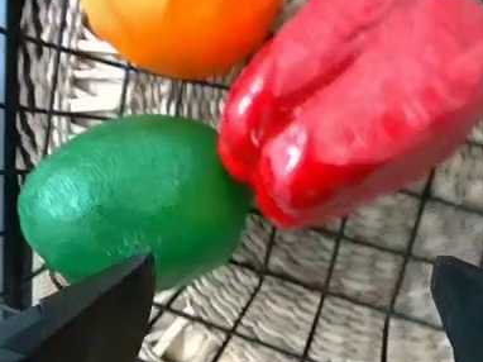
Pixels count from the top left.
> you're the gripper. is the green oval fruit less than 4.4 centimetres from your fingertips?
no
> For the fingers to point straight at the orange, how much horizontal and vertical travel is needed? Round it. Spell it out.
four centimetres to the left, then seven centimetres up
> Tell me the along-axis distance from the gripper's tips to the orange. Round it. Spell it out.
four centimetres
> Left or right: where is the glossy red pepper relative to the jaws?
right
> In the camera on the hand, the glossy red pepper is how much up or down from the gripper center line? Round it. Spell it out.
five centimetres up
